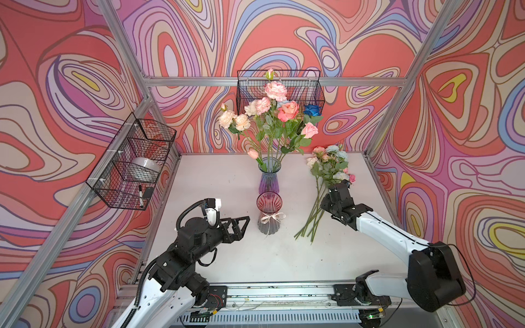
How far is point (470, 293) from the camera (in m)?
0.66
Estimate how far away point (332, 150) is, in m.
1.15
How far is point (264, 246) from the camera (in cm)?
87.1
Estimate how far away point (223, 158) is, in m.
1.25
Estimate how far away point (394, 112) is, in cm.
104.0
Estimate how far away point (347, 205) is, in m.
0.68
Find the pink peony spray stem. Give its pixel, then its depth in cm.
(274, 91), 66.0 cm
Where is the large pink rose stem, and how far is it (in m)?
(286, 114), 0.735 m
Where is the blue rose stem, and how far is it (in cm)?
(312, 114), 79.4 cm
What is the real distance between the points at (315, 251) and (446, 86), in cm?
82.5
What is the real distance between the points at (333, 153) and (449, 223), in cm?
59.5
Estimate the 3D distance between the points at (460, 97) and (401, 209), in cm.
53.3
